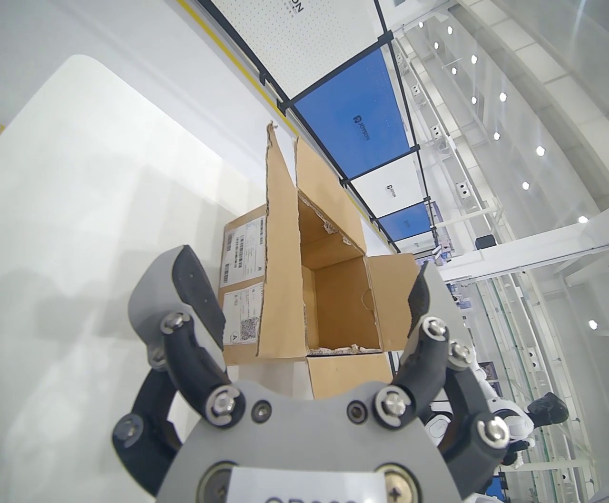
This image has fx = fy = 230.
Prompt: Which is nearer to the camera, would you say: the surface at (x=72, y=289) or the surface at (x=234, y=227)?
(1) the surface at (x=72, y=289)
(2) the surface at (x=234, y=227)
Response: 1

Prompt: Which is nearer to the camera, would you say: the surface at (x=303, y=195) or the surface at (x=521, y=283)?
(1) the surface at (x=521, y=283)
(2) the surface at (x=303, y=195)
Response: 2

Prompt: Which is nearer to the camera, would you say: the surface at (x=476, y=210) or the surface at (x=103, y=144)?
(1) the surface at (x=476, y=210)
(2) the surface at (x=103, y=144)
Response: 2

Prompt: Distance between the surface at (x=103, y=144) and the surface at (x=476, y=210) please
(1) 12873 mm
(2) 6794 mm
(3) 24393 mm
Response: 2

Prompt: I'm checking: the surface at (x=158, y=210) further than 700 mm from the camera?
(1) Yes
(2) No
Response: 2

